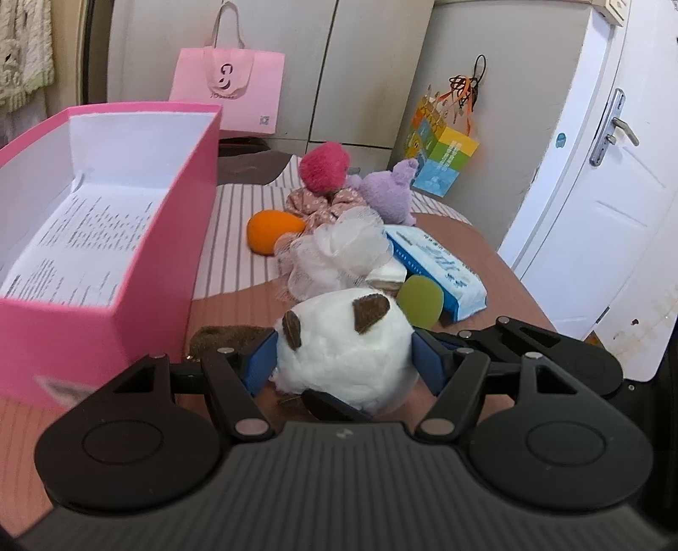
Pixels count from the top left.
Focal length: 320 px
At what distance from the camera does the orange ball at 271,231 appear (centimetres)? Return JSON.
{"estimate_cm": 26.9}

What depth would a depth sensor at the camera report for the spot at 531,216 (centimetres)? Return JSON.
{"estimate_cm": 65.5}

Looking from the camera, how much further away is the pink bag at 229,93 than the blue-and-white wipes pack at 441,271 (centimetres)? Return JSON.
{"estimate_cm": 46.7}

